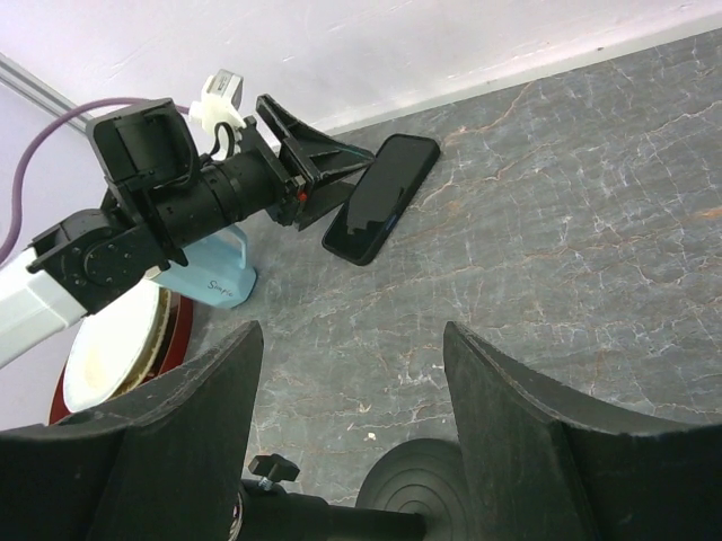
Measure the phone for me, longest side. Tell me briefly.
Around 154 mm, longest side.
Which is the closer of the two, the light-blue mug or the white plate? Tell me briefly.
The light-blue mug.
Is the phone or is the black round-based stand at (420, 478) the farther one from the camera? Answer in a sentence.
I think the phone.
